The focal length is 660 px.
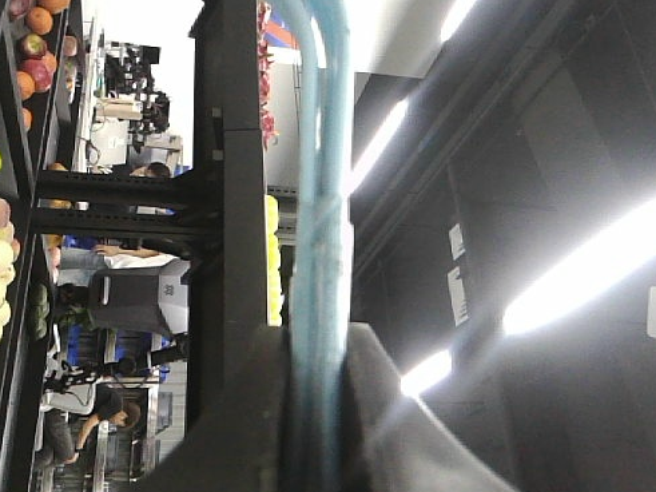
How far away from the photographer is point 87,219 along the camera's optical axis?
6.208ft

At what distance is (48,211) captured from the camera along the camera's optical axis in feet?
6.117

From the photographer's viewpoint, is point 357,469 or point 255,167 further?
point 255,167

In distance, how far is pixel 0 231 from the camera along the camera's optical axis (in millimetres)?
1491

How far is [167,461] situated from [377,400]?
0.030m

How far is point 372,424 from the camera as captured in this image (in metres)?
0.089

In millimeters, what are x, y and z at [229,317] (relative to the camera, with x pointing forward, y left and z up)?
(1528, 227, -164)

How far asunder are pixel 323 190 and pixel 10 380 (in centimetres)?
174.0

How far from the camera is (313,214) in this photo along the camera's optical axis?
0.357 ft

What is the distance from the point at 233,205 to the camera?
1.628m

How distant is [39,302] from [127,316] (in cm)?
55.4

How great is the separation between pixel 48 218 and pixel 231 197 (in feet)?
1.955

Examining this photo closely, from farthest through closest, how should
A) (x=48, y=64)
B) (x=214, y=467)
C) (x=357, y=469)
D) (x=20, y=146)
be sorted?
(x=48, y=64)
(x=20, y=146)
(x=357, y=469)
(x=214, y=467)

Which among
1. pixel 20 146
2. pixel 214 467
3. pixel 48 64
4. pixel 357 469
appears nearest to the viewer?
pixel 214 467

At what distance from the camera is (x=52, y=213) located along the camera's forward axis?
1.866 metres

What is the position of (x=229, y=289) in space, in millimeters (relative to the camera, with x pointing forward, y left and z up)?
(1551, 231, -102)

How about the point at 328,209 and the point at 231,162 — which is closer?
the point at 328,209

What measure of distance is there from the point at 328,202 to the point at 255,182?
151.6 centimetres

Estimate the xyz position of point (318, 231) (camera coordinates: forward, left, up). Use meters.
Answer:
(0.108, 0.002, 0.002)

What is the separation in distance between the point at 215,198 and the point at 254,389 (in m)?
1.908

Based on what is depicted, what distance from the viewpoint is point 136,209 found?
200.9 cm

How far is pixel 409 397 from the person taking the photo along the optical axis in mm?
93

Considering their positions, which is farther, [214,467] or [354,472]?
[354,472]
